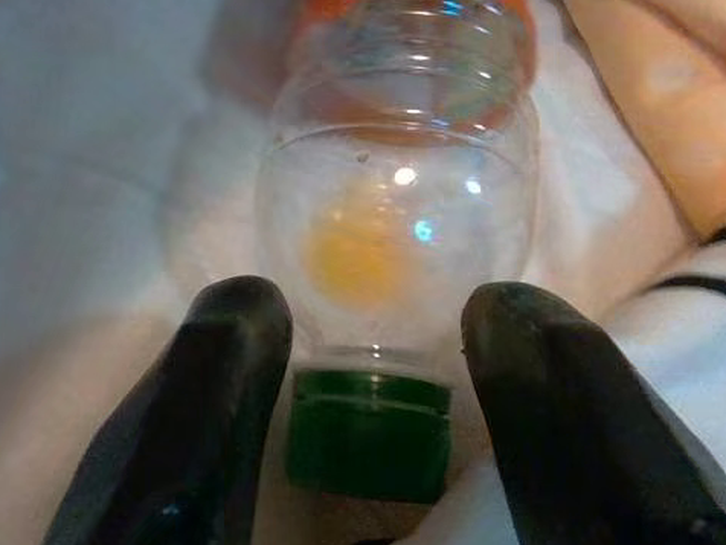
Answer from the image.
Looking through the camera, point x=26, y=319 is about 10.8 centimeters away.
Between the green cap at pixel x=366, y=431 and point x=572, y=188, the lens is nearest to the green cap at pixel x=366, y=431.
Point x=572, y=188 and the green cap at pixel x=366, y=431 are 8.7 centimeters apart.
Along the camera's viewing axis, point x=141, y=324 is 11.3 centimeters out.
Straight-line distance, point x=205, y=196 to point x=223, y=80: 2.8 centimeters.
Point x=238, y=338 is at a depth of 8.0 centimeters.
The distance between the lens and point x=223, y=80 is 13.2 centimeters.
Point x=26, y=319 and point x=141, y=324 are 2.0 centimeters apart.
